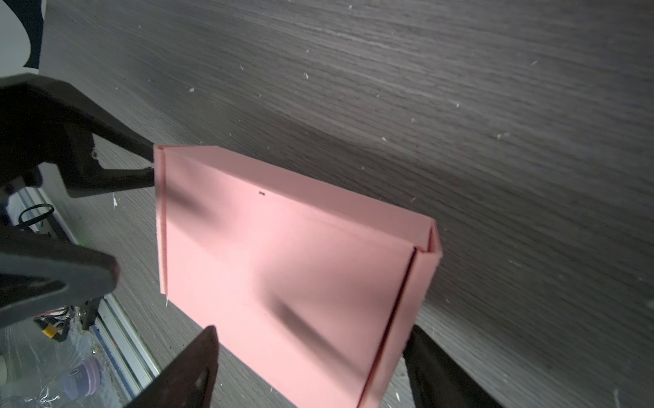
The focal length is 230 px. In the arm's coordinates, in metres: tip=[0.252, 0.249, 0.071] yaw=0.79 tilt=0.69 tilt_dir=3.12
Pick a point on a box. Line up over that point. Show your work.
Box: pixel (283, 264)
Going straight down, the gripper lands at: (317, 328)
Error right in the picture: about -0.015 m
Error up in the picture: about 0.026 m
Picture right, in the arm's axes = (cos(yaw), sin(yaw)) = (cos(0.79), sin(0.79)) = (0.704, 0.710)
Picture up, in the arm's axes = (-sin(yaw), cos(yaw)) = (-0.710, 0.704)
Move = error right * picture right + error up * picture up = -0.015 * (0.704, 0.710) + 0.026 * (-0.710, 0.704) = (-0.029, 0.008) m
New position = tip + move = (0.252, 0.249) + (-0.029, 0.008) = (0.223, 0.257) m
Length of the move = sqrt((-0.029)^2 + 0.008^2) = 0.030 m
Lined up already (within 0.02 m)? 0.030 >= 0.02, so no
